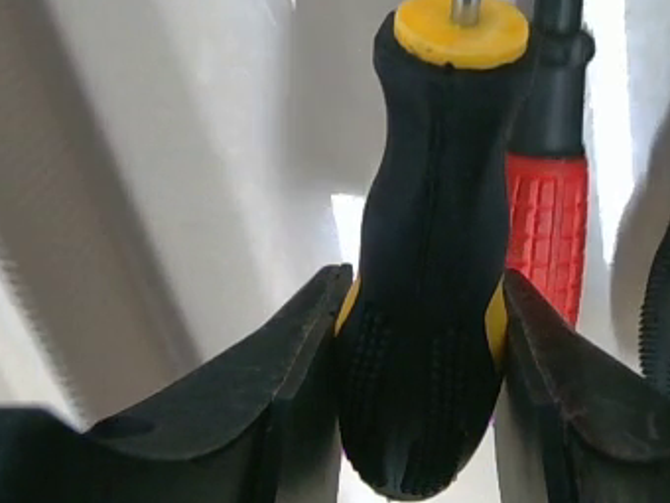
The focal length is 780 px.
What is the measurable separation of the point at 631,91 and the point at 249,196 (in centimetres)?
8.6

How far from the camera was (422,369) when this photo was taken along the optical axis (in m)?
0.107

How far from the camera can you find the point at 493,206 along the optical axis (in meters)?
0.098

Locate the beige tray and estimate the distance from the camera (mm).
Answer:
[265,2], 154 mm

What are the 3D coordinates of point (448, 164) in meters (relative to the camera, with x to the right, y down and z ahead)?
(0.014, -0.010, 0.091)

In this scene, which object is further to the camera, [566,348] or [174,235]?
[174,235]

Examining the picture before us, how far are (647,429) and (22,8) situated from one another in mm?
141

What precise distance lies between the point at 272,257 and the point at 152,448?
0.117 meters

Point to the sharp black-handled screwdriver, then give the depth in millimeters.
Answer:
[422, 219], 96 millimeters

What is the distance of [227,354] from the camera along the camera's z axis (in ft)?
0.334

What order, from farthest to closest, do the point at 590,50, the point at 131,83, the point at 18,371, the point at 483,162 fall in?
1. the point at 18,371
2. the point at 131,83
3. the point at 590,50
4. the point at 483,162

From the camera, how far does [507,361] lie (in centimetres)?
10.6

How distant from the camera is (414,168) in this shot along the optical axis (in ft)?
0.304

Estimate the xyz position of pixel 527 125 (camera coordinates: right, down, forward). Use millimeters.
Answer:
(37, -24, 146)

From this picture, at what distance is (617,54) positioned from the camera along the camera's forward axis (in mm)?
152

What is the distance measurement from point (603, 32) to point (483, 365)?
0.081 meters

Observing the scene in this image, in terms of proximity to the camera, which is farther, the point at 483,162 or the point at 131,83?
the point at 131,83

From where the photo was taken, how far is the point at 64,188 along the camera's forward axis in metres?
0.163

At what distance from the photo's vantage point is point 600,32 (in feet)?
0.494
